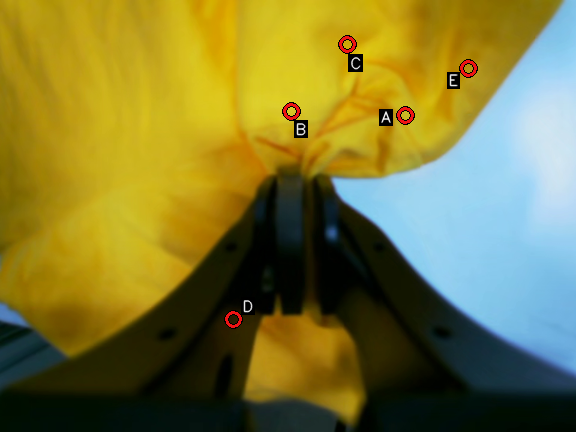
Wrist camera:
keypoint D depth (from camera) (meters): 0.077
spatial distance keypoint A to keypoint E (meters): 0.025
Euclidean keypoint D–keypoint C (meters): 0.099
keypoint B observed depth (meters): 0.123
